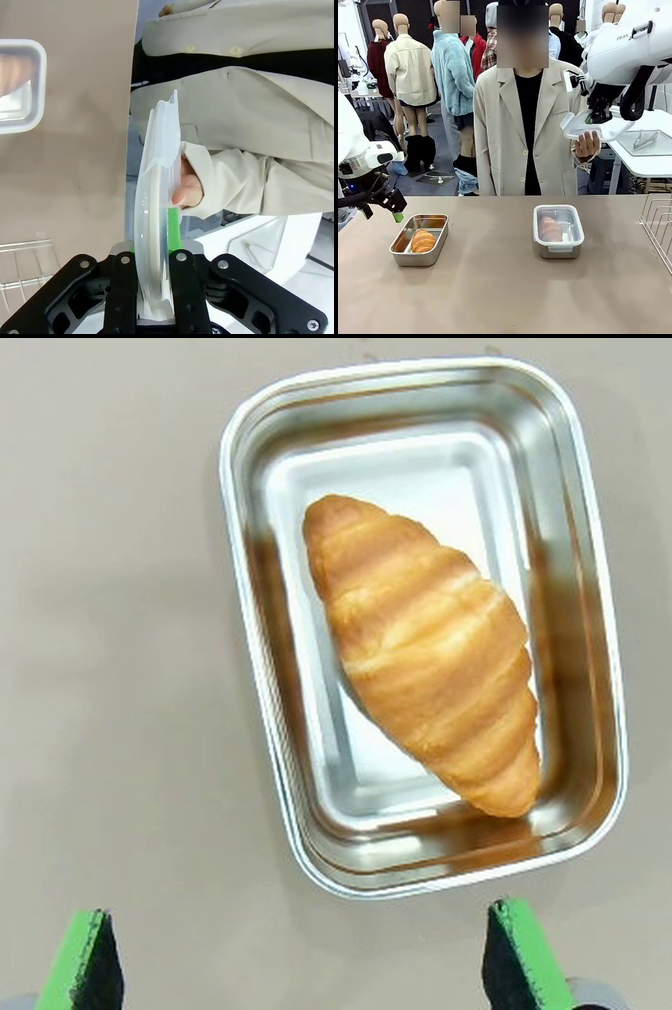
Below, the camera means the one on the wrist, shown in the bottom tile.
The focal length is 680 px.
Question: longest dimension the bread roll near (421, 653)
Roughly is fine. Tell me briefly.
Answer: Probably 5 inches.

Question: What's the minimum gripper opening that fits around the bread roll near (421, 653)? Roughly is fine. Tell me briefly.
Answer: Something like 3 inches.

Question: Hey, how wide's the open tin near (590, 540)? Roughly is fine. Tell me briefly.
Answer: Maybe 6 inches.

